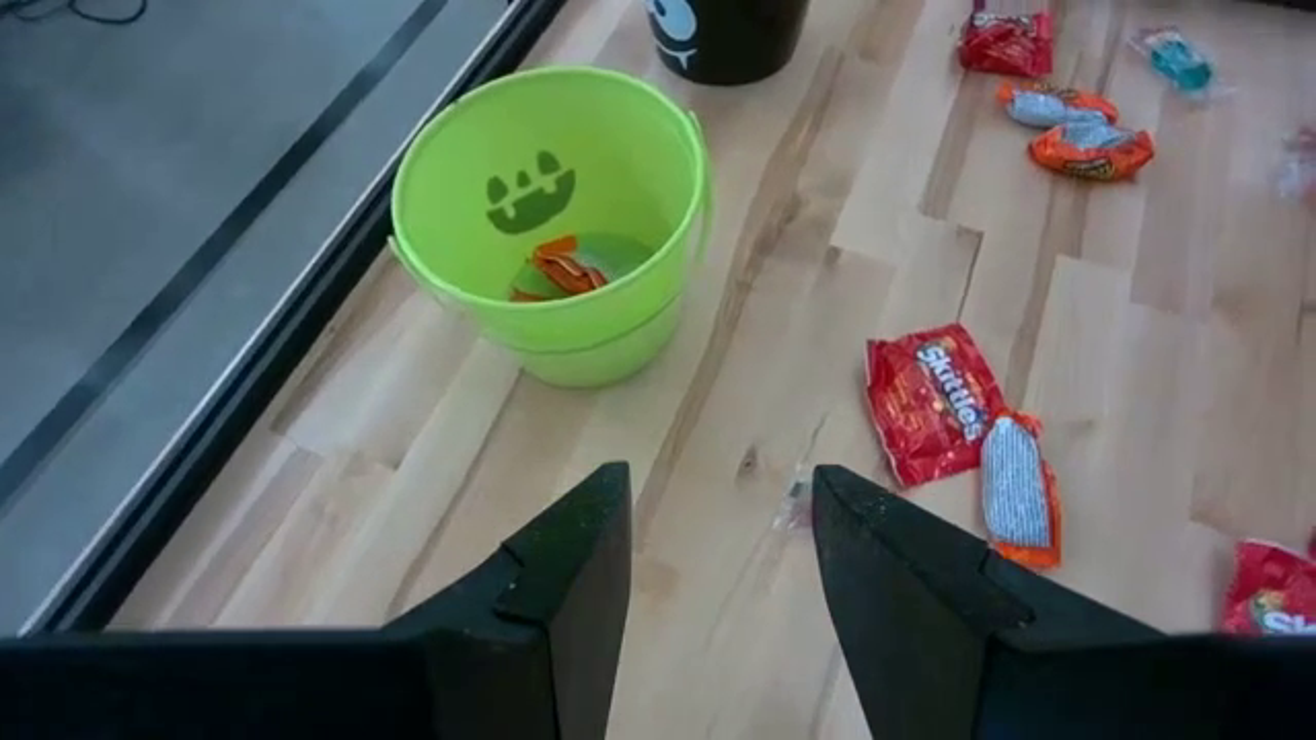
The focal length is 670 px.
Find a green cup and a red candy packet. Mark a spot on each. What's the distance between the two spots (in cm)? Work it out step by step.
Green cup: at (564, 153), depth: about 38.2 cm
Red candy packet: at (934, 391), depth: about 36.4 cm
Offset in the image plane: about 24.7 cm
Depth offset = 38.2 - 36.4 = 1.8 cm
Total distance = sqrt(offset in the image plane^2 + depth offset^2) = sqrt(24.7^2 + 1.8^2) = 24.8 cm
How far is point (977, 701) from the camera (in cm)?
6.1
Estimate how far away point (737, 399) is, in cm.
37.9
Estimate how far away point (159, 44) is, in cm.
190.1
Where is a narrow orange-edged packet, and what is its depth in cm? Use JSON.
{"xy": [1020, 492], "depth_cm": 32.5}
